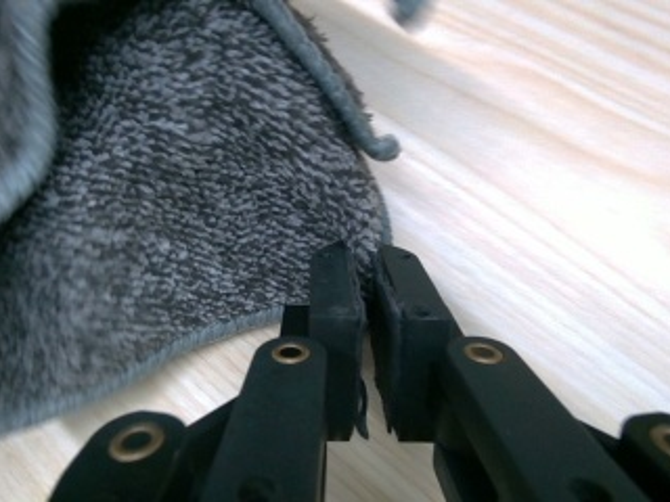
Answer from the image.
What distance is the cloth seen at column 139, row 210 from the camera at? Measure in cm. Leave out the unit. 9.3
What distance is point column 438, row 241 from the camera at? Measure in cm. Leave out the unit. 12.1
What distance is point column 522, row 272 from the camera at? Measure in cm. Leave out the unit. 11.7
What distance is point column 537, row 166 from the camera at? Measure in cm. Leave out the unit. 12.8
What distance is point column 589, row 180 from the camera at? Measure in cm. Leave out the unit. 12.6
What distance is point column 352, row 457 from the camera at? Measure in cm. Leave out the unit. 10.4
